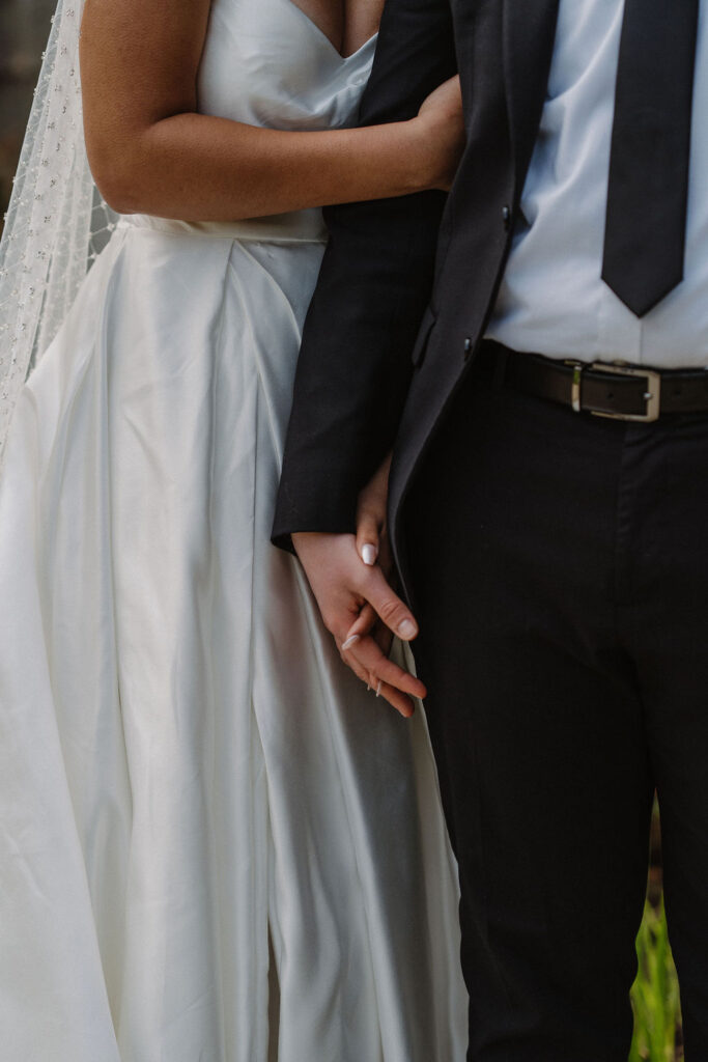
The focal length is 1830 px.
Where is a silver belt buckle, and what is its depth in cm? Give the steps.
Position in the image: (620, 370)
Endpoints: (573, 378), (660, 399)
Apparent size = sqrt((660 - 573)^2 + (399 - 378)^2) = 89 px
Actual size ≈ 6.2 cm
Distance = focal length * actual size / apparent size = 1830 * 6.2 / 89 = 127.5 cm
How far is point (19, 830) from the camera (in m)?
1.511
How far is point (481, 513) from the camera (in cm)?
136.6
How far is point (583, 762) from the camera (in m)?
1.391
